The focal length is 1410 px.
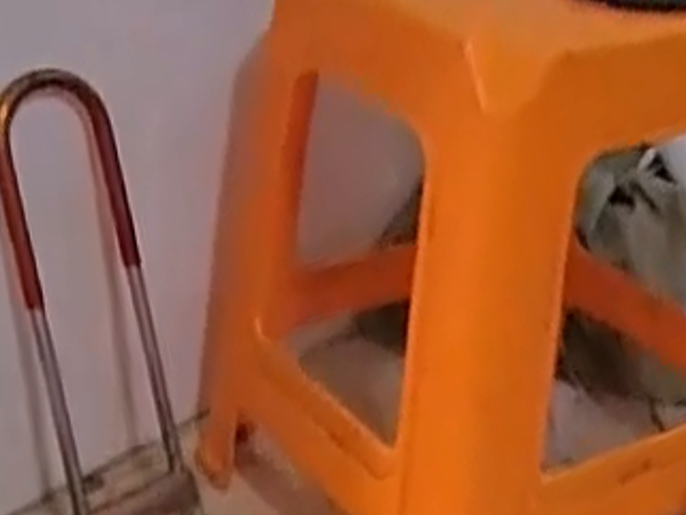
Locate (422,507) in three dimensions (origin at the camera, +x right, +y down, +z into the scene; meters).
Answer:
(0.056, 0.178, 1.005)

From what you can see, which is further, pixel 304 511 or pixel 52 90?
pixel 304 511

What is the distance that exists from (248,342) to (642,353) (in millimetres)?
331

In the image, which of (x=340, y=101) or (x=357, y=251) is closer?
(x=340, y=101)

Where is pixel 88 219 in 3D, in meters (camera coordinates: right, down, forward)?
(-0.189, -0.029, 1.047)

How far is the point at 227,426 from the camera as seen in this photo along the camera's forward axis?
3.913ft

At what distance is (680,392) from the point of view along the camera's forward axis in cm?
121.7

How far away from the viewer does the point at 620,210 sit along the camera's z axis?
1302 millimetres

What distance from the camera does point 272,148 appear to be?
3.764 ft

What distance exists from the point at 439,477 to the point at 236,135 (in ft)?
1.14

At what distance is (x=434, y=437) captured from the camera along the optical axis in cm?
99.2

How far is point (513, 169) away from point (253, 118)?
1.005ft

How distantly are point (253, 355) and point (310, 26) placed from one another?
0.897 ft

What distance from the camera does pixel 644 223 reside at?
1311 mm

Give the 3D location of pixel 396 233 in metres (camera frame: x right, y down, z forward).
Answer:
(0.044, -0.019, 1.159)

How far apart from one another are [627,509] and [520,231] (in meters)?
0.22

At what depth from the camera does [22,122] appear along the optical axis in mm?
945

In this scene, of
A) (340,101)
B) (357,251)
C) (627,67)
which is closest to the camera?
(627,67)

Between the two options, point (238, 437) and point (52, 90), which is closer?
point (52, 90)

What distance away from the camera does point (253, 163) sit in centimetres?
116.5

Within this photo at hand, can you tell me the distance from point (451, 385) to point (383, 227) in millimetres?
211

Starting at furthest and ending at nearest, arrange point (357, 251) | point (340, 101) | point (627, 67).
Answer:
point (357, 251), point (340, 101), point (627, 67)

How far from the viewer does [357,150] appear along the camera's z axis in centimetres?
108.9
